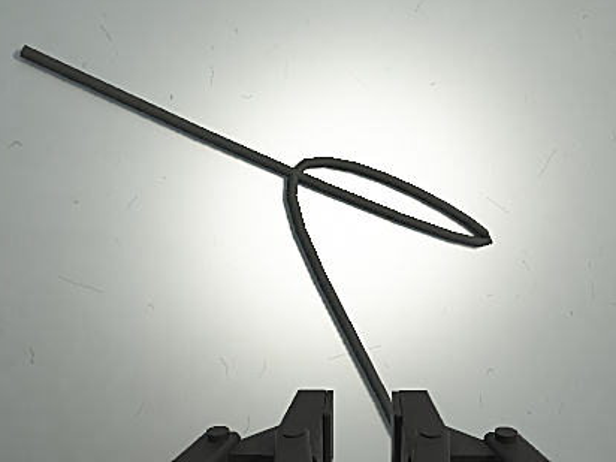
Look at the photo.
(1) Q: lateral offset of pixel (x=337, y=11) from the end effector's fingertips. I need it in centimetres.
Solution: 1.1 cm to the left, more or less.
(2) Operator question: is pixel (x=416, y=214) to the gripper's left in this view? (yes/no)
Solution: no
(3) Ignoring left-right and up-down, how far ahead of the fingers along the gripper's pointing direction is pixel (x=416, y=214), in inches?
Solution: Roughly 4.4 in.
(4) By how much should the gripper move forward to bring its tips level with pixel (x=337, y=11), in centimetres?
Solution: 12.3 cm or so.
